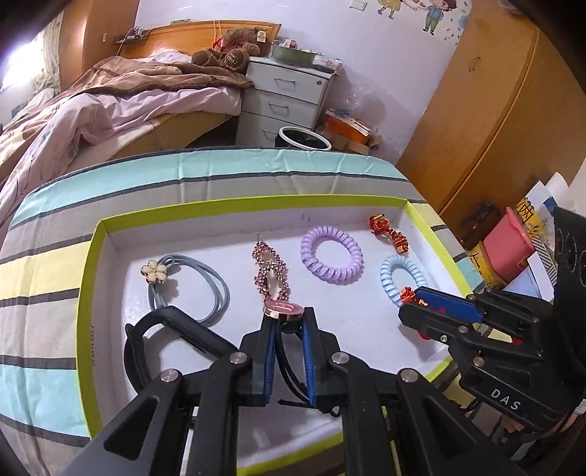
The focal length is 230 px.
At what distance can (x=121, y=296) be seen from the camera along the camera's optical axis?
11.5cm

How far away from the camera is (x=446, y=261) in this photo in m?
0.179

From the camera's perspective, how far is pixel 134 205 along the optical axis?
0.530 feet

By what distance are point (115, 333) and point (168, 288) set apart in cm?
4.7

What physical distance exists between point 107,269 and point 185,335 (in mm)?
77

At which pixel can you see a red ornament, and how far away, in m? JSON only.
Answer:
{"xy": [392, 234], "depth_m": 0.206}

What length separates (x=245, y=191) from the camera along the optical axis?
0.671 ft

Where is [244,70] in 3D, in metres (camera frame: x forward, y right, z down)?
(0.785, -0.219, -0.890)

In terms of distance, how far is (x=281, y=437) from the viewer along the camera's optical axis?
0.303 ft

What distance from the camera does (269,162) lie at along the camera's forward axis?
24.1 centimetres

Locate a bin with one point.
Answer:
[304,139]

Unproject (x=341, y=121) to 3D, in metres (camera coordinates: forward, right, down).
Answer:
(1.094, 0.290, -0.769)

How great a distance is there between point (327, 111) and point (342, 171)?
3.805 ft

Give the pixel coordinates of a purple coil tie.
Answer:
(332,255)

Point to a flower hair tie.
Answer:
(158, 273)

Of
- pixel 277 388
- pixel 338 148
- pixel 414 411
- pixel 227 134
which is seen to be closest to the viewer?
pixel 414 411

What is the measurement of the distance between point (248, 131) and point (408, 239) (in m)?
1.105

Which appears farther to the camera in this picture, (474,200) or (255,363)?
(474,200)

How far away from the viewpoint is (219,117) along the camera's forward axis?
0.831 metres

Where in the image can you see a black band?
[136,352]

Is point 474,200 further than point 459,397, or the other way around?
point 474,200

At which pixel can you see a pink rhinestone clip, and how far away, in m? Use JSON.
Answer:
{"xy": [271, 267], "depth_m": 0.151}

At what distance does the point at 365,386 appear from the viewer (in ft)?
0.206
